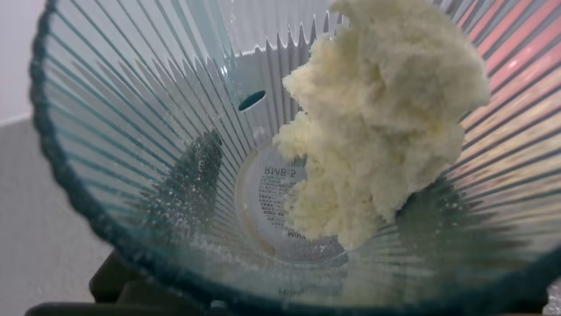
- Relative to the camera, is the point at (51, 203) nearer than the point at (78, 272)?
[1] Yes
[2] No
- [2] No
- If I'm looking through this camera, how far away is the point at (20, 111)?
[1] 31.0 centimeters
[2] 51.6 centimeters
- [2] 51.6 centimeters
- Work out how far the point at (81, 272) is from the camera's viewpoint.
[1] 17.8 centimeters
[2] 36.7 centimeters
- [2] 36.7 centimeters
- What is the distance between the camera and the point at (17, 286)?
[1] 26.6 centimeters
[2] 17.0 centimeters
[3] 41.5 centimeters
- [3] 41.5 centimeters
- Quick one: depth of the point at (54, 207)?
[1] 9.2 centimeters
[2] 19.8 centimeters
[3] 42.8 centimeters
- [3] 42.8 centimeters
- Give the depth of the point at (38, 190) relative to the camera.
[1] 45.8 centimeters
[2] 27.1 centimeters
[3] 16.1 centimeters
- [1] 45.8 centimeters
